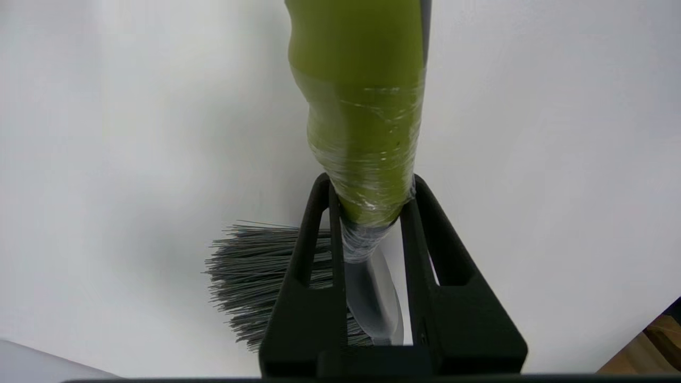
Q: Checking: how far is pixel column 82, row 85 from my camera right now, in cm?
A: Approx. 20.9 cm
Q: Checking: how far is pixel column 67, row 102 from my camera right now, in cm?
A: Approx. 21.7 cm
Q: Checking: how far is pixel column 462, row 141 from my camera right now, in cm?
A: Approx. 18.1 cm
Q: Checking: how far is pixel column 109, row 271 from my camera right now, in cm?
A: Approx. 29.0 cm
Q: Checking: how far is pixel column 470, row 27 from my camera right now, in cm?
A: Approx. 15.5 cm
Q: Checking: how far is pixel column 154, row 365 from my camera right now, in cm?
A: Approx. 35.0 cm
